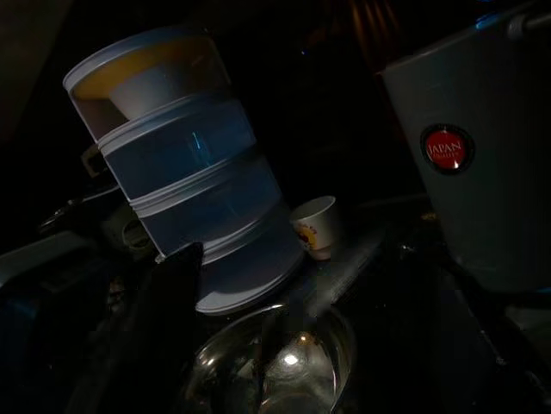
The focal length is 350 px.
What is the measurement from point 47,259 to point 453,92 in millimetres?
306

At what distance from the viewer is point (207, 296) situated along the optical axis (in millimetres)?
596

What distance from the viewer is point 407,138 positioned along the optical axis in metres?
0.347

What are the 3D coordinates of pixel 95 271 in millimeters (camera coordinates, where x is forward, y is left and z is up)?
(158, 82, -33)

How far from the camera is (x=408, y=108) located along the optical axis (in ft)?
1.062

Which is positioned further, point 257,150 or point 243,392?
point 257,150

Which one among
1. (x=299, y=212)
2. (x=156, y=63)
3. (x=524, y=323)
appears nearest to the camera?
(x=524, y=323)

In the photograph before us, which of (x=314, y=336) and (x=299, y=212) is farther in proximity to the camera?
(x=299, y=212)

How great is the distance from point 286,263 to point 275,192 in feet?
0.407

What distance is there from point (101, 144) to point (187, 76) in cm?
16.3

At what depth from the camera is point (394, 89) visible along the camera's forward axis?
0.330 metres

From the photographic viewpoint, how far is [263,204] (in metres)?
0.588

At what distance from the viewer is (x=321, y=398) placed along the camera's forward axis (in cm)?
28.4

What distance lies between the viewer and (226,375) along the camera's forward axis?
339mm

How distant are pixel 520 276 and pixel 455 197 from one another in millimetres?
101

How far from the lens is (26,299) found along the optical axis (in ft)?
0.437

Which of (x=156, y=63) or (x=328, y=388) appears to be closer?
(x=328, y=388)

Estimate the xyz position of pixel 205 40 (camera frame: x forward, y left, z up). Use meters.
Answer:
(0.553, 0.111, 0.255)

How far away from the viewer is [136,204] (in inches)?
21.26

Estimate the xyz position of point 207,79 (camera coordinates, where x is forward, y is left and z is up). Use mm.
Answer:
(543, 105, 188)

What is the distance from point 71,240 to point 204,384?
235mm

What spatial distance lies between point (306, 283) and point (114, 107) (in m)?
0.405

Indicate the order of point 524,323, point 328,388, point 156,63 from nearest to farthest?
point 328,388 → point 524,323 → point 156,63
